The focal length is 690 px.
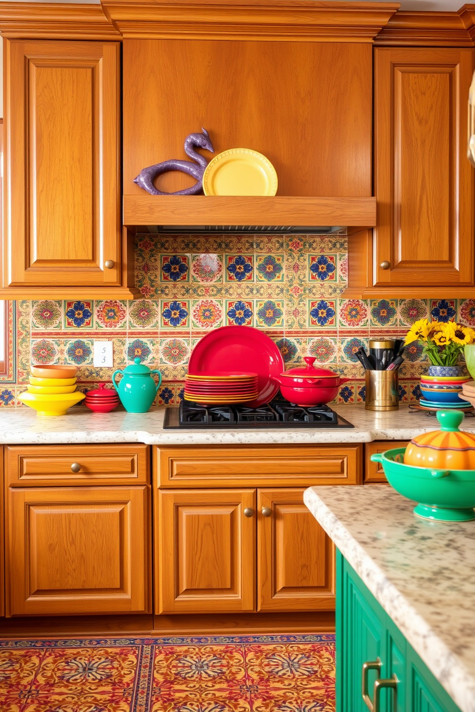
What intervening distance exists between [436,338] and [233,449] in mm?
1124

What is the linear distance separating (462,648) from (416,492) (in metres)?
0.47

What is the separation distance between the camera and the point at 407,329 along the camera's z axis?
3369 millimetres

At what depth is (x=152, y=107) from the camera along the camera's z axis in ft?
9.35

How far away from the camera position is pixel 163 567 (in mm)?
2699

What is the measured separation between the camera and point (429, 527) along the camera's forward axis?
127 cm

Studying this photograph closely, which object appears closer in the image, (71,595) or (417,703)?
(417,703)

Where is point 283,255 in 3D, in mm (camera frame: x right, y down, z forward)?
(223, -485, 3314)

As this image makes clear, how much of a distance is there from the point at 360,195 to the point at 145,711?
7.03 ft

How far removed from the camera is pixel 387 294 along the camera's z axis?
2986 mm

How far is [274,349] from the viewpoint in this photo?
3.28m

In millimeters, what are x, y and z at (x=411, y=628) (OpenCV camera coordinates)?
(229, 358, 903)

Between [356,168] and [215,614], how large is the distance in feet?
6.41

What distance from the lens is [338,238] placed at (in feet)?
10.9

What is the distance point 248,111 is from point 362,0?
703mm

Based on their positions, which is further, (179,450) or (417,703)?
(179,450)

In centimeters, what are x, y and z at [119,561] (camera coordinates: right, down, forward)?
(-47, 81, 271)

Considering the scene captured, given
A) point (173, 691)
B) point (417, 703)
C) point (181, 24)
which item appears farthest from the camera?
point (181, 24)

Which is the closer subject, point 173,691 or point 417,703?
point 417,703

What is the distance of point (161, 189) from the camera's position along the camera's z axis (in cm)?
289

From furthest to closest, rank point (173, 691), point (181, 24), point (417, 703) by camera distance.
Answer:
point (181, 24)
point (173, 691)
point (417, 703)

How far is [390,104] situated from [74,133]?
1.35 metres

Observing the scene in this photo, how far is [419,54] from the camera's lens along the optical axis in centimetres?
295
